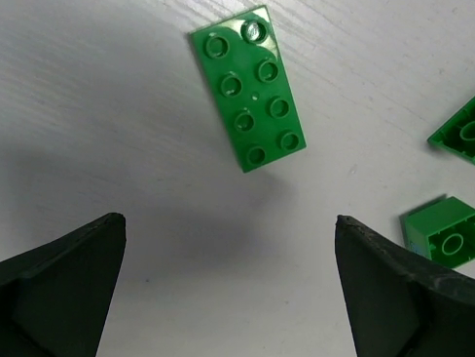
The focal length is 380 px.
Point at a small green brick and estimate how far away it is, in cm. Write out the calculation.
Position in the image: (442, 232)
Edge pixels: (432, 203), (457, 265)
Apparent size = sqrt((457 - 432)**2 + (265 - 203)**2) = 67 px
True size ~ 3.6 cm
Depth = focal length * true size / apparent size = 380 * 3.6 / 67 = 20.4 cm
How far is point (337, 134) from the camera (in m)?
0.186
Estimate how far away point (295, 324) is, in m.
0.229
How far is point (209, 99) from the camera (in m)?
0.165
